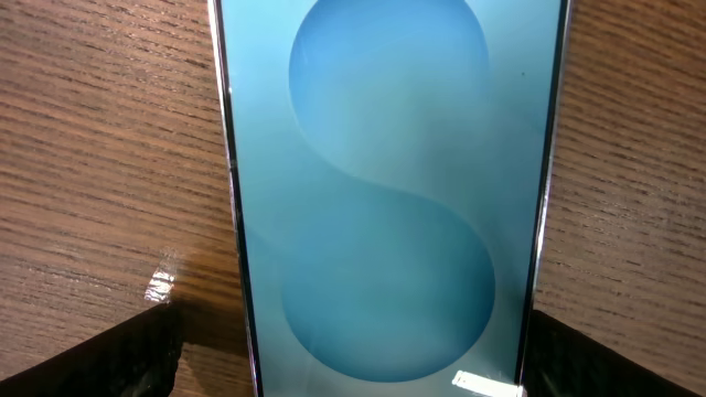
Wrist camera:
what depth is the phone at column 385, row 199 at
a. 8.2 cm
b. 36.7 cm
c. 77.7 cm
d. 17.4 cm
a
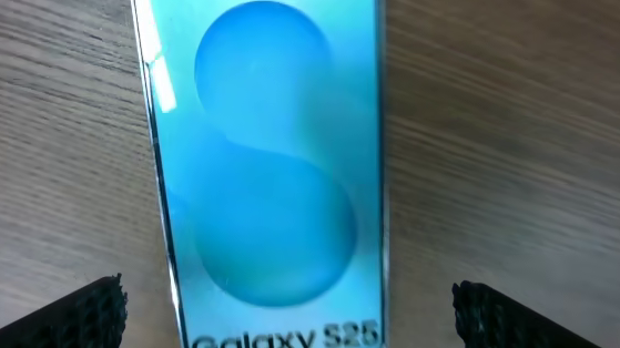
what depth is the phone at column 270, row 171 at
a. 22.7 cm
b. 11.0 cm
b
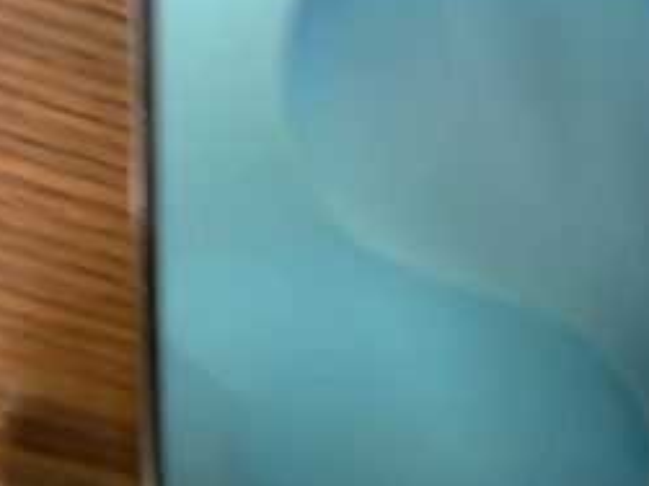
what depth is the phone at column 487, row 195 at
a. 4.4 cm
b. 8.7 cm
b
